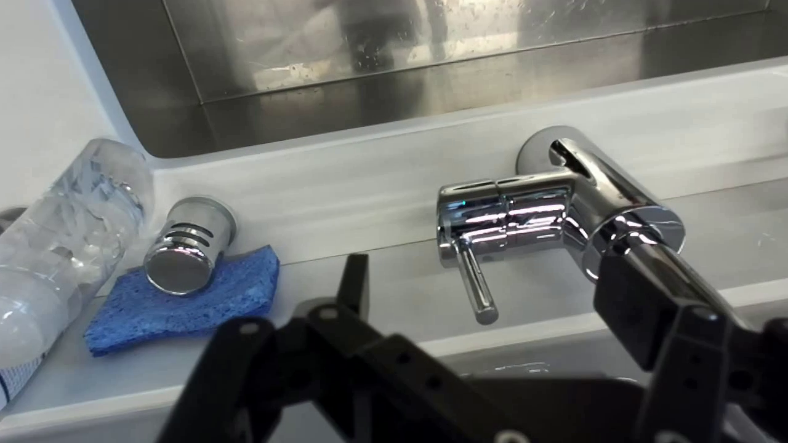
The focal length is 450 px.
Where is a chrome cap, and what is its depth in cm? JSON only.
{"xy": [191, 246], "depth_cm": 26.8}
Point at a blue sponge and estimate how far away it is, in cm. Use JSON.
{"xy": [246, 289], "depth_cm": 27.9}
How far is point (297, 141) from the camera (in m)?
0.306
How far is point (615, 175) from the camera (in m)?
0.252
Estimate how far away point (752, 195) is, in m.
0.341
